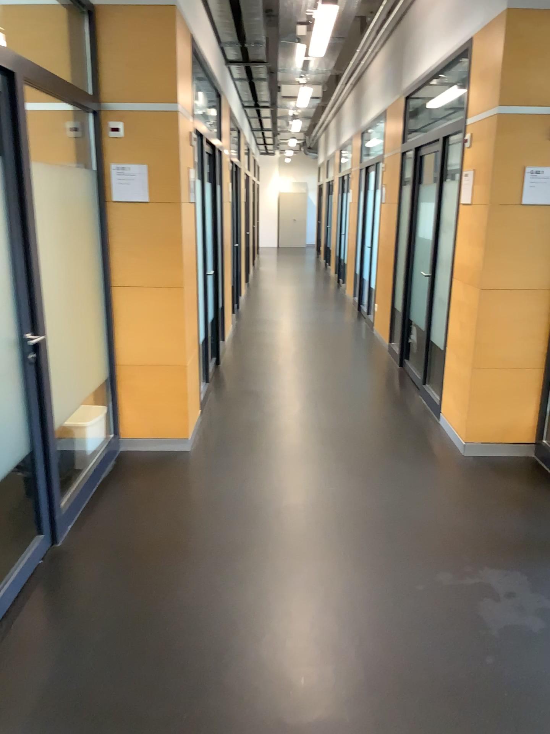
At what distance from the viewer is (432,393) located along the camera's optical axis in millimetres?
4574

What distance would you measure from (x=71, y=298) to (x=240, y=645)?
2300 millimetres

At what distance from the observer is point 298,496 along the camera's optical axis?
3377 millimetres

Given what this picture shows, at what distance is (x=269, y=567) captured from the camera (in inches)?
107

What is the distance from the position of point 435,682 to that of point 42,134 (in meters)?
3.37

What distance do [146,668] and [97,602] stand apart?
1.46 feet

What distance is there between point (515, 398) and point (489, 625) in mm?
1798

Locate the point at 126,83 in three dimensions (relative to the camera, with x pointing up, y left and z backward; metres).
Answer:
(1.55, 0.83, -3.42)

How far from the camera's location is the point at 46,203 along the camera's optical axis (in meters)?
3.53

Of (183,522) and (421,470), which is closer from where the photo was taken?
(183,522)

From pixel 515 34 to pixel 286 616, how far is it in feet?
10.8

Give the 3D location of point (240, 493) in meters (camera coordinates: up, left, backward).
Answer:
(-0.75, 0.19, -3.41)

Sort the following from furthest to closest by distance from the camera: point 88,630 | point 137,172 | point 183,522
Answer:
point 137,172 → point 183,522 → point 88,630

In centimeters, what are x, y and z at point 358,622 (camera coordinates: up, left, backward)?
(-102, -33, -237)

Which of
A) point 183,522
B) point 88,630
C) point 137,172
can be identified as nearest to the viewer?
point 88,630

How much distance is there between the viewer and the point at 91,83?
3420 millimetres

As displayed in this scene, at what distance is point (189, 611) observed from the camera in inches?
95.4

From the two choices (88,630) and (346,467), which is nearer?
(88,630)

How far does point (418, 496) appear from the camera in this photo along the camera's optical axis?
3.39m

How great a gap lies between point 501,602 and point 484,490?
1027mm

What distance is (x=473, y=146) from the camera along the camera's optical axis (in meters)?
3.71

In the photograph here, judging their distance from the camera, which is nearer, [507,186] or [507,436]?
[507,186]

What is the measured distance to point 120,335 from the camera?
149 inches
